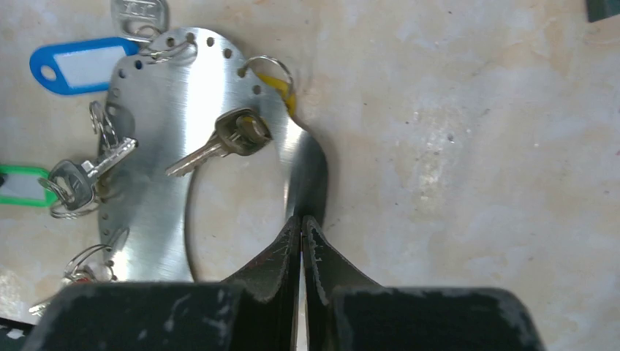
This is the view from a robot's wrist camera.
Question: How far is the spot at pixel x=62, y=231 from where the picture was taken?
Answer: around 7.0 inches

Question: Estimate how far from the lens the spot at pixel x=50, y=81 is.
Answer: around 5.8 inches

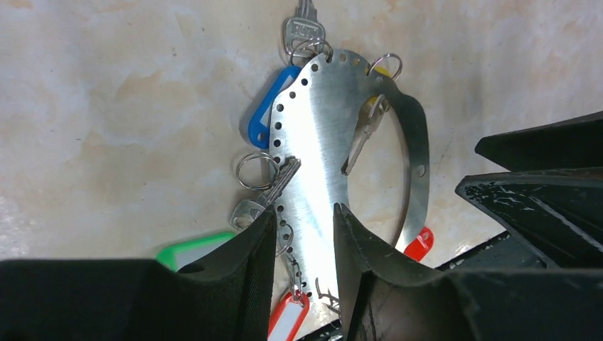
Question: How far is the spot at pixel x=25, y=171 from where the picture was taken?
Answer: around 5.0 inches

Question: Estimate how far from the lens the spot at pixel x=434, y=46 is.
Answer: around 8.3 inches

